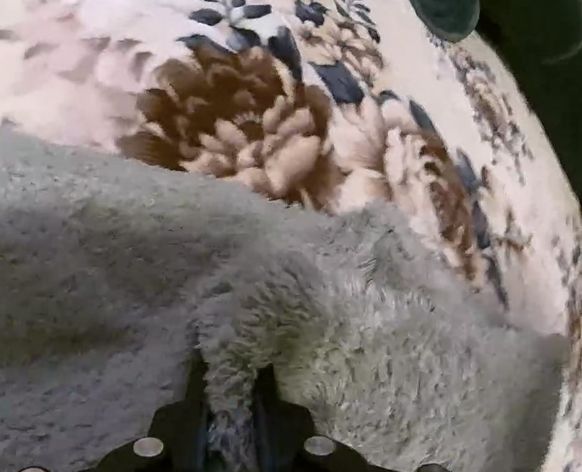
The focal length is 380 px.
- The point at (185, 216) — depth? Answer in cm. Format: JSON
- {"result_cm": 16.0}
- Estimate how far from the lens the point at (194, 339) is. Answer in cm. Format: JSON
- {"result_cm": 13.5}
- Determine whether the point at (219, 176) is positioned at a distance of less than 13cm from the camera. Format: JSON
- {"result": false}
- How far from the camera would you say the point at (452, 81) is? Answer in cm. Format: JSON
- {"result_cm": 38.8}
